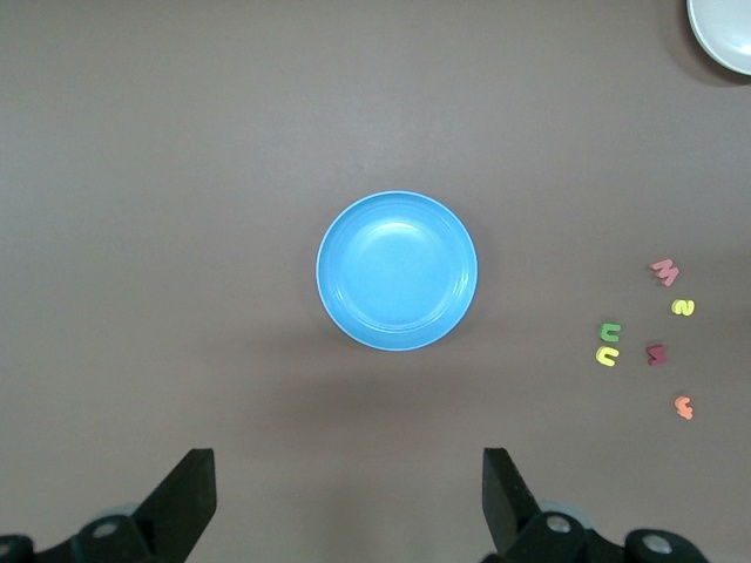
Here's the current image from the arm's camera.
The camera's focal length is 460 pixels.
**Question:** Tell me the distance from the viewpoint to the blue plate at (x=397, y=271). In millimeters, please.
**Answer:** 578 millimeters

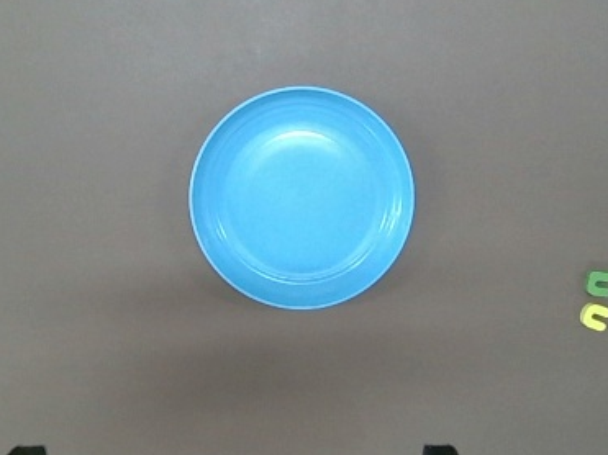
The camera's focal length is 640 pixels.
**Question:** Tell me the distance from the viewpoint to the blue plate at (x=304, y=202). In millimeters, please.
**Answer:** 578 millimeters

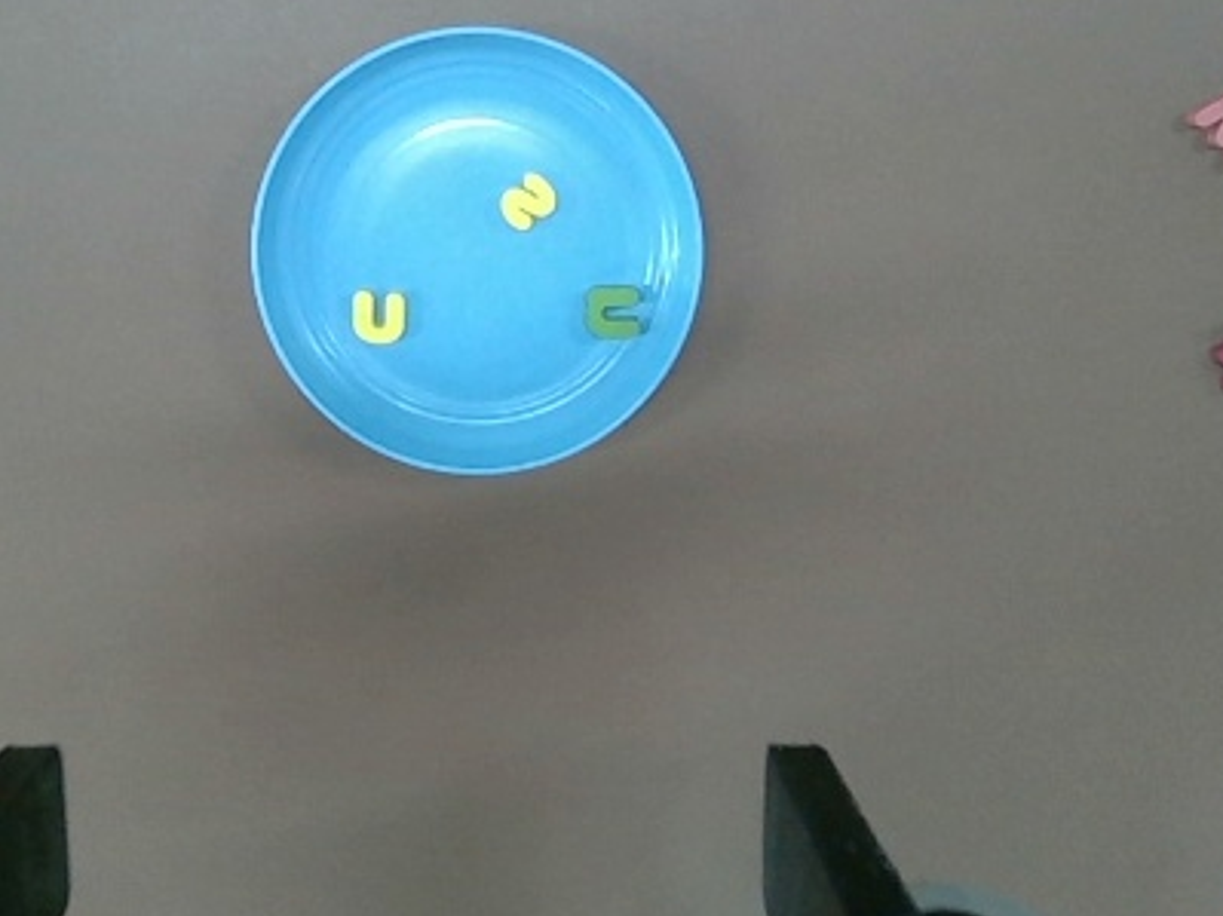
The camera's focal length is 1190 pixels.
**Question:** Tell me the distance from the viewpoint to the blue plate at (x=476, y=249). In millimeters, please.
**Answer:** 539 millimeters

